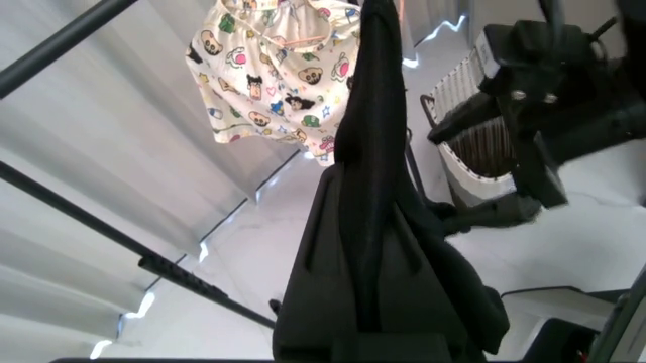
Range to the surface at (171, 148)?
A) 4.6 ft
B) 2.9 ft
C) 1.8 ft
A) 4.6 ft
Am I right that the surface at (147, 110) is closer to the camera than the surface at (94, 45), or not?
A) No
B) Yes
A) No
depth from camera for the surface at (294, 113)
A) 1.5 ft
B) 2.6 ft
B) 2.6 ft
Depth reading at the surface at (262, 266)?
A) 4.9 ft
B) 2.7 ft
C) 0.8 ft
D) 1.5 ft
A) 4.9 ft
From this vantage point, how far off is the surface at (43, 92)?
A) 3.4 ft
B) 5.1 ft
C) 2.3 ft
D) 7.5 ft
A) 3.4 ft
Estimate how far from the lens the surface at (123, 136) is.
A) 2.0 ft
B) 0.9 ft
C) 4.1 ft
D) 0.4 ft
C) 4.1 ft
